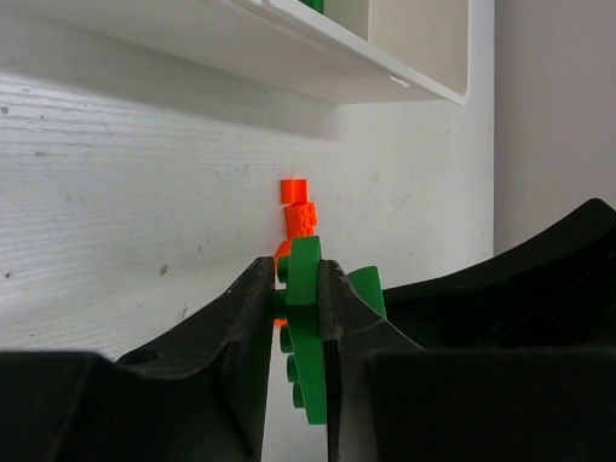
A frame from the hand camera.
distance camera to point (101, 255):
8 inches
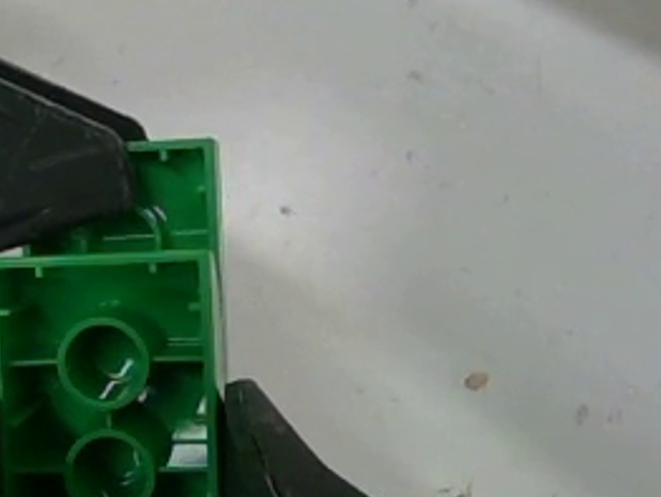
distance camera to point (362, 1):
11 inches
